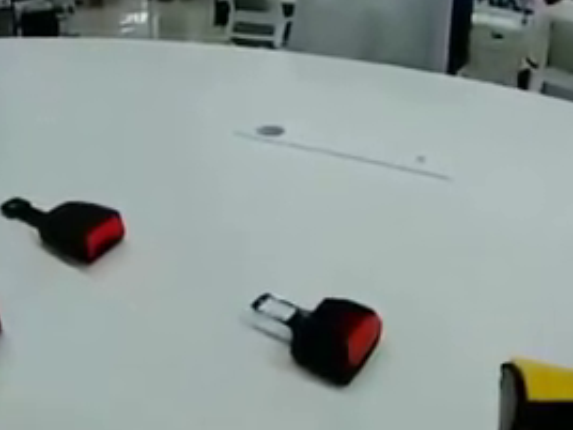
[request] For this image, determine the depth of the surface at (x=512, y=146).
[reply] 65.5 cm
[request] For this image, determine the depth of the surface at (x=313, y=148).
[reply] 58.9 cm
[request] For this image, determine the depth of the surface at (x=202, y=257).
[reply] 37.3 cm
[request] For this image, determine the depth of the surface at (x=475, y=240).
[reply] 41.7 cm
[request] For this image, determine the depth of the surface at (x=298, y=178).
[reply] 51.4 cm
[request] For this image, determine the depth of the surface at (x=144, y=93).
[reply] 79.2 cm
